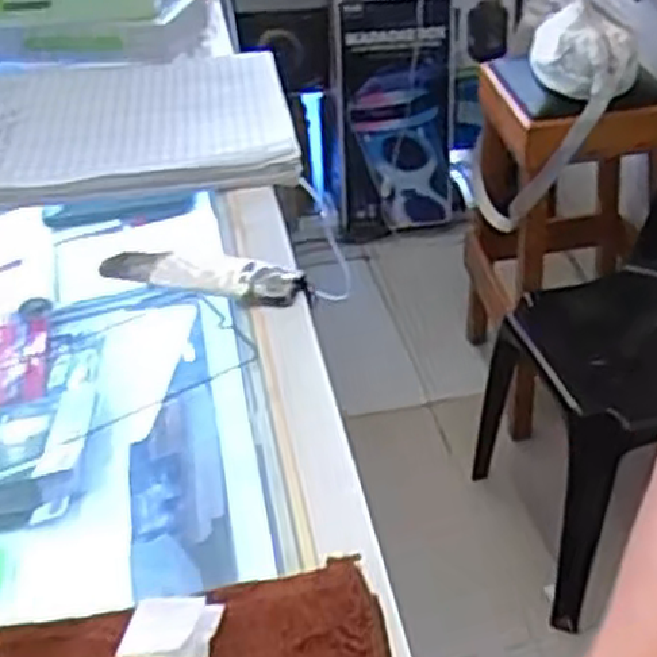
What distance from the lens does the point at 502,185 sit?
84.59 inches

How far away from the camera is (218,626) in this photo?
378 mm

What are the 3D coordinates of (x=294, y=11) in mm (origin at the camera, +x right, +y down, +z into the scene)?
(-91, -832, 2563)

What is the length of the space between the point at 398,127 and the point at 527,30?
0.742 m

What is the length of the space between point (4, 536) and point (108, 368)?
7.22 inches

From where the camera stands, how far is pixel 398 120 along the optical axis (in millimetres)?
2652

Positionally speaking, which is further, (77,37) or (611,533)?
(611,533)

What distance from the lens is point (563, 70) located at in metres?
1.748

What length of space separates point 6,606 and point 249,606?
0.408 meters

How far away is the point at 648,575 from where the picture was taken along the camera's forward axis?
32.6 centimetres

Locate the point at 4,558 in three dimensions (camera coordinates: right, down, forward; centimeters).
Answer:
(-23.3, 16.4, 76.6)

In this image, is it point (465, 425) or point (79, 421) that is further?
point (465, 425)

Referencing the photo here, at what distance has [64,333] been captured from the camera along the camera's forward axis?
0.960 meters

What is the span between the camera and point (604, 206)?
2263 millimetres

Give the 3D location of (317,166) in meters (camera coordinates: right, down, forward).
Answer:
(-0.030, -0.439, 2.688)

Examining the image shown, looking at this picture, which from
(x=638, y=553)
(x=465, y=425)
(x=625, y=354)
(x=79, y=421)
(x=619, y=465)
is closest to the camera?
(x=638, y=553)

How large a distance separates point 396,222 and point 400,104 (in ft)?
1.152

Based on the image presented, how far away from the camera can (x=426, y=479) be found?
2030 mm

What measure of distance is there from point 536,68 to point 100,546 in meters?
1.282

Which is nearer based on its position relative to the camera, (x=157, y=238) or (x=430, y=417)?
(x=157, y=238)

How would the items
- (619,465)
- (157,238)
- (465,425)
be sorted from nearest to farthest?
(157,238) → (619,465) → (465,425)

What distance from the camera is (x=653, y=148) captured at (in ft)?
5.820

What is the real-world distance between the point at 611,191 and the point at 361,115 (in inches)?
28.67
